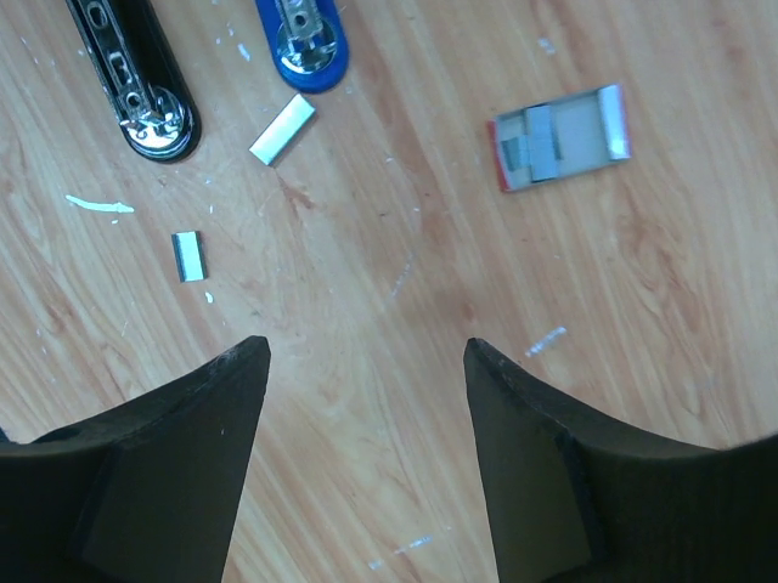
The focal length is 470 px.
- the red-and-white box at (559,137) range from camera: 10 inches.
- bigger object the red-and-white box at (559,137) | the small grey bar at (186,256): The red-and-white box.
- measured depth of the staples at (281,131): 9 inches.
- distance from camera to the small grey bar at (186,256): 10 inches.
